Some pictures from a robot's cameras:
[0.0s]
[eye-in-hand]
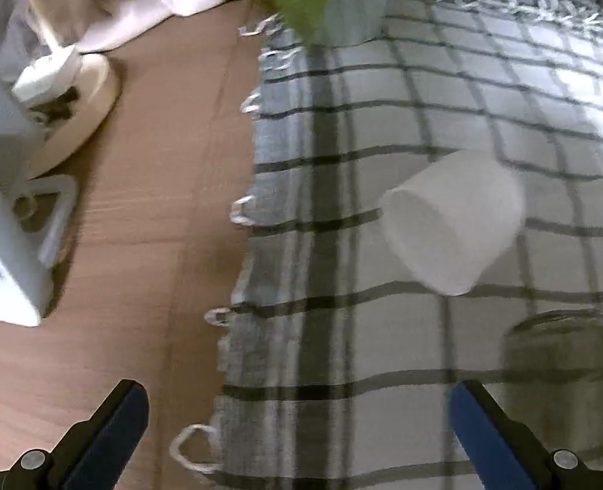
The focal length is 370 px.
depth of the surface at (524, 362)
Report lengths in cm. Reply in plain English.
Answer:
I'd say 18.7 cm.
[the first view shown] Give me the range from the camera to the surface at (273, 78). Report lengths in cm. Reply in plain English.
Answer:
Estimated at 31.8 cm.
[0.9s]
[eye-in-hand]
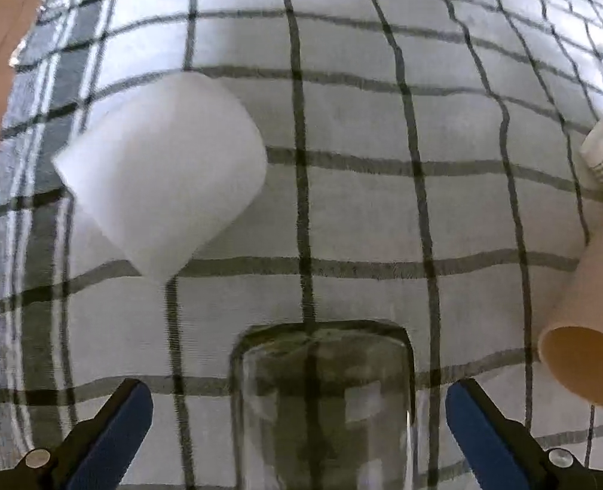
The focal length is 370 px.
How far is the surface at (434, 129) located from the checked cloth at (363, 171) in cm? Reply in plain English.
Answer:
approx 5.2 cm
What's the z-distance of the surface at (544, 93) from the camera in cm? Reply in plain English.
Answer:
It's about 20.6 cm away.
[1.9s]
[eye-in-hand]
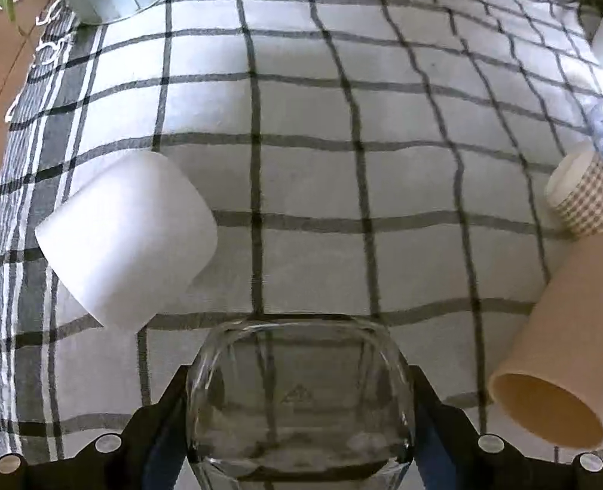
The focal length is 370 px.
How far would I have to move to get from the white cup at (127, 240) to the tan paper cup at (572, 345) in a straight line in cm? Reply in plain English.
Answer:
About 19.4 cm apart.
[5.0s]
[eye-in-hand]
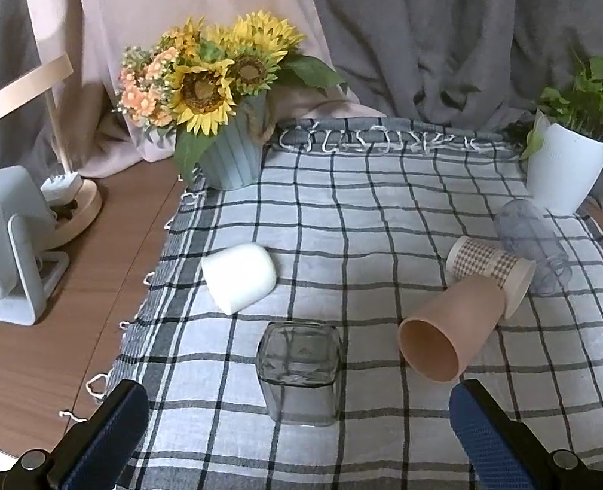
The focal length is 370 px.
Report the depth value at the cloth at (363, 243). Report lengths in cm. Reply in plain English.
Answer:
The camera is 48.2 cm from the cloth at (363, 243).
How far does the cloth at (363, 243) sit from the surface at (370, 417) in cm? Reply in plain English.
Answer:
Around 23.6 cm.
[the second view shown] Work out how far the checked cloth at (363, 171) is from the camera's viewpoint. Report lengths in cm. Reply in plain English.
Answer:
I'd estimate 17.9 cm.
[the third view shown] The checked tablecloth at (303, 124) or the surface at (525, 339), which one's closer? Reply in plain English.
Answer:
I'd say the surface at (525, 339).
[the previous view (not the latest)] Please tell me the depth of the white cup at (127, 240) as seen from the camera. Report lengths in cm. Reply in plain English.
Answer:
Estimated at 13.4 cm.
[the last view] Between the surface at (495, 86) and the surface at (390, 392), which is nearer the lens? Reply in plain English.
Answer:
The surface at (390, 392) is closer.
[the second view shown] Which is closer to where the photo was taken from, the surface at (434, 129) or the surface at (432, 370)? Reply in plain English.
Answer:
The surface at (432, 370) is in front.
